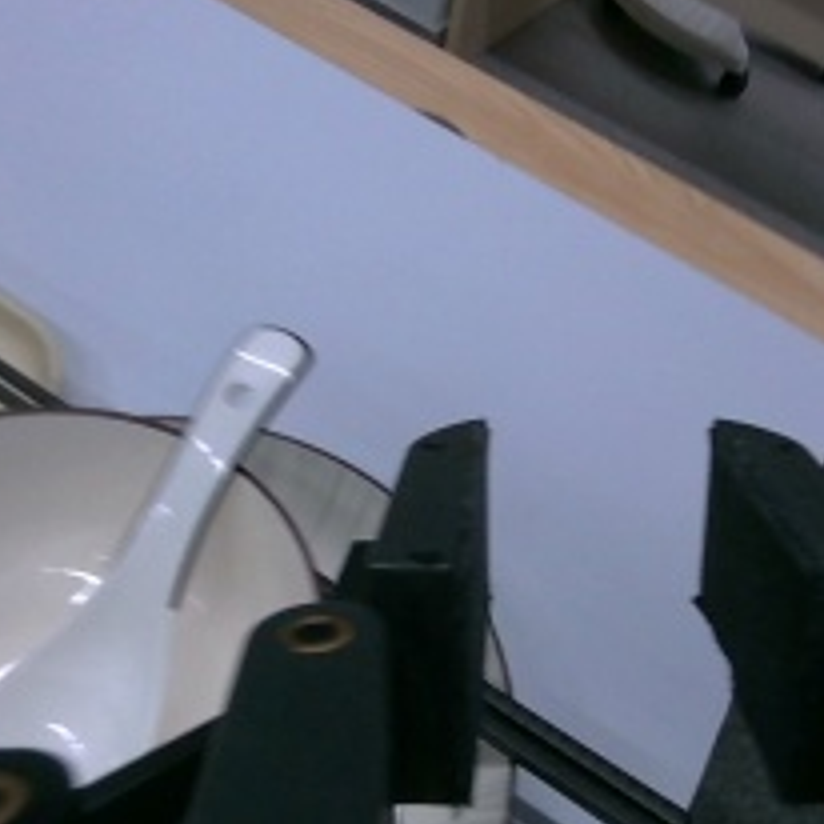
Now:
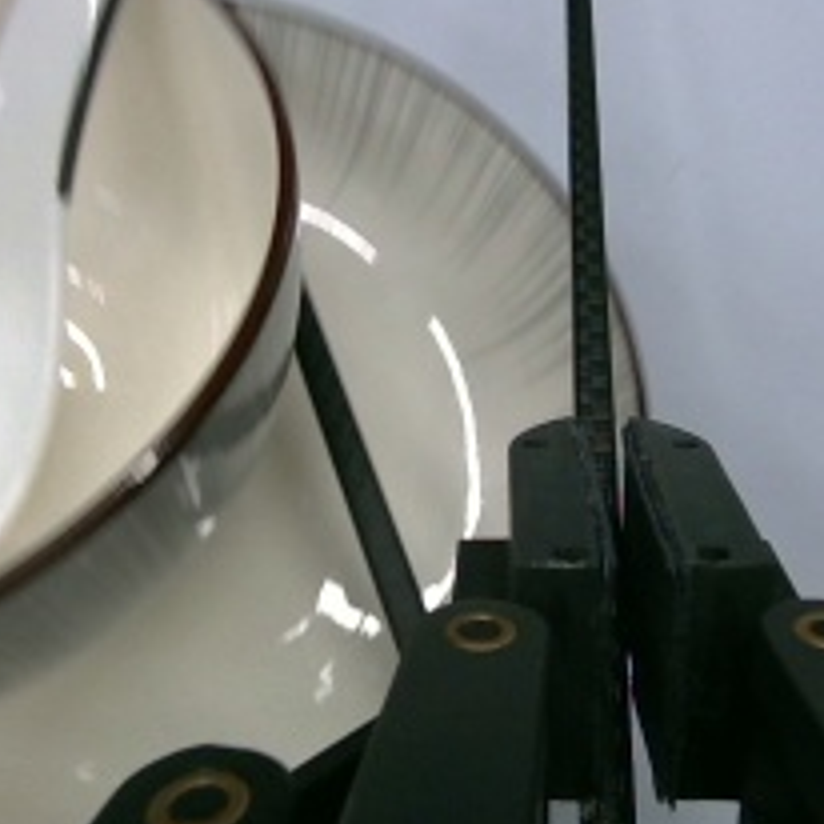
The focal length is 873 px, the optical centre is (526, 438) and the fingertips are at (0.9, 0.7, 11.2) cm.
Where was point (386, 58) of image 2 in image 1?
[344, 464]
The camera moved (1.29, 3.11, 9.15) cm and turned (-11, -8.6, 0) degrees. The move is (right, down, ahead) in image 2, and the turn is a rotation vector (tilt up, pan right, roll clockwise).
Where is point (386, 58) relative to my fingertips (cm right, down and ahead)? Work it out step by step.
Same point in image 1: (344, 464)
Lens distortion: small
Corrected for the turn = (344, 464) rotated by (11, 8.6, 0) degrees = (477, 296)
Parallax in y = 296 - 58 = 238 px
Pixels from centre = 296 - 438 = -142 px
Depth = (focal length * move down - pixels from centre * move ahead) / parallax = (873 * 3.11 - (-142) * 9.15) / 238 = (2715.03 - (-1299.3)) / 238 = 4014.33 / 238 = 16.9 cm
Right of the camera = (x - centre x) * depth / focal length = (386 - 526) * 16.9 / 873 = -2.7 cm
Down from the camera = (y - centre y) * depth / focal length = (58 - 438) * 16.9 / 873 = -7.4 cm
Offset = (right, down, depth) - fingertips = (-2.7, -7.4, 16.9) - (0.9, 0.7, 11.2) = (-3.6, -8.1, 5.7) cm
Would the fingertips close on that exact spot? no
